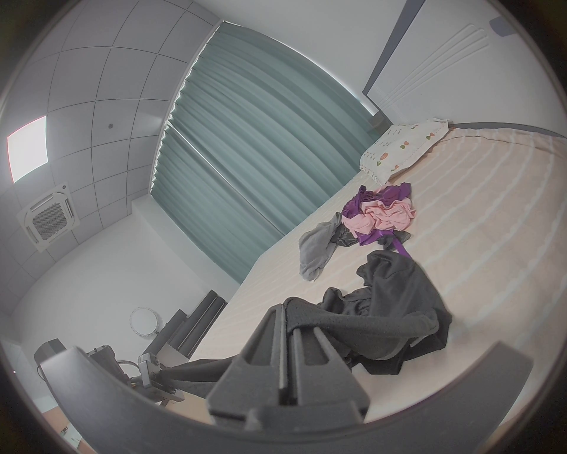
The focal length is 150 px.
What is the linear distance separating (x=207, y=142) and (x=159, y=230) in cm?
192.9

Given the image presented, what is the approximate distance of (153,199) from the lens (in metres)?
2.61

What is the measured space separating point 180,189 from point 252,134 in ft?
5.38

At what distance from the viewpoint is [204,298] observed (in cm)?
240.0

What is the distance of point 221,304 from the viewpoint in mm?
2512

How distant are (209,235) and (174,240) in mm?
782

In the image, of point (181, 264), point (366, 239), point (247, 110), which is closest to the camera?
point (366, 239)

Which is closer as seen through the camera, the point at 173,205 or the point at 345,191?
the point at 345,191

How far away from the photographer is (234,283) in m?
2.94

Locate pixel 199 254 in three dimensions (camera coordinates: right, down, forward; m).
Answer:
(-1.645, 0.539, 2.754)

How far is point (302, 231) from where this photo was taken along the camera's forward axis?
1236 mm

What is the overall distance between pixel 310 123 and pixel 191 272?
3.00 metres

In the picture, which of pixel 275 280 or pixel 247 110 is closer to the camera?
pixel 275 280

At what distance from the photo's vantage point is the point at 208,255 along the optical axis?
2867mm

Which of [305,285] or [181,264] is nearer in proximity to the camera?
[305,285]

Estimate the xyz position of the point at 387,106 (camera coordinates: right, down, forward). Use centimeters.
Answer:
(69.9, -80.6, 72.3)

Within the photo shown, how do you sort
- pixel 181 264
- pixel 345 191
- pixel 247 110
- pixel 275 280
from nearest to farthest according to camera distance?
pixel 275 280 → pixel 345 191 → pixel 247 110 → pixel 181 264

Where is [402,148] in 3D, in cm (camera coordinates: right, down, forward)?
(53.1, -35.2, 52.7)

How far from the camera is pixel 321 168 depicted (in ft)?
5.08

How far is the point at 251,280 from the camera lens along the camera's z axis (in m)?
1.31

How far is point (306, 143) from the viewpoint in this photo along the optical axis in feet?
4.83

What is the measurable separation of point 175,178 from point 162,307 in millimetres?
2233

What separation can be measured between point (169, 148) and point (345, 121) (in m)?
2.55
